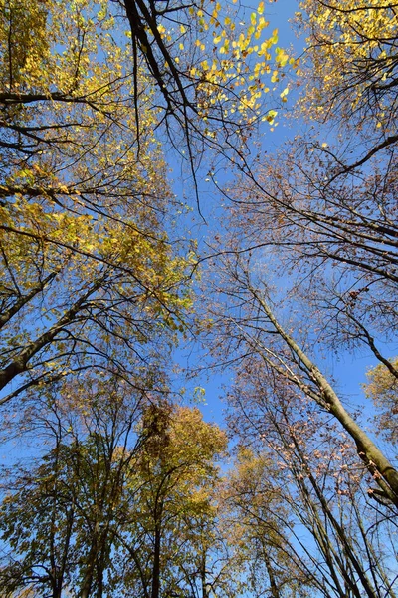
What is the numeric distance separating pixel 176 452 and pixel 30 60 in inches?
338

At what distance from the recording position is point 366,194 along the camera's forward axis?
4.20 m

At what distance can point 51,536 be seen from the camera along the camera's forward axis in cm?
625

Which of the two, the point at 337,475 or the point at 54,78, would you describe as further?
the point at 54,78

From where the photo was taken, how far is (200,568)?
9.95 metres

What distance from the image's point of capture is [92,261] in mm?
5559

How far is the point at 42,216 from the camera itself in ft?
9.92

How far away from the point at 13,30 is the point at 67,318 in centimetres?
440

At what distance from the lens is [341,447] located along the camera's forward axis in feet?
12.6

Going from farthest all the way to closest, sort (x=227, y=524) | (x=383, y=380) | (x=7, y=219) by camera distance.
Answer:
(x=383, y=380) > (x=227, y=524) > (x=7, y=219)

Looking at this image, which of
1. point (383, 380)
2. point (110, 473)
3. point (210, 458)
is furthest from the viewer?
point (383, 380)

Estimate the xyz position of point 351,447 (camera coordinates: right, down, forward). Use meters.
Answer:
(2.06, 1.99, 3.92)

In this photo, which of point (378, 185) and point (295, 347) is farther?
point (295, 347)

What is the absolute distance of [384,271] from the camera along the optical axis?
3.79 m

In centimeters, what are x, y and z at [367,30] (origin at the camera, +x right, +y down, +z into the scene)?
(213, -338, 367)

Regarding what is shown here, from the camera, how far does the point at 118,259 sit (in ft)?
17.1

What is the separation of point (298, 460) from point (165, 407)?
383 cm

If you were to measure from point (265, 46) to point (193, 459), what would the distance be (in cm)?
838

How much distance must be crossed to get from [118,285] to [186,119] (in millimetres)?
4275

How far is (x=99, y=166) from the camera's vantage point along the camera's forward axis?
5836 millimetres

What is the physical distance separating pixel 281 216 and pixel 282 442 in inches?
139

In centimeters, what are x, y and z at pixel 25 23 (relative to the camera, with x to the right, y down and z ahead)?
(-229, -362, 383)

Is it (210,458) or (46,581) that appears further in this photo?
(210,458)
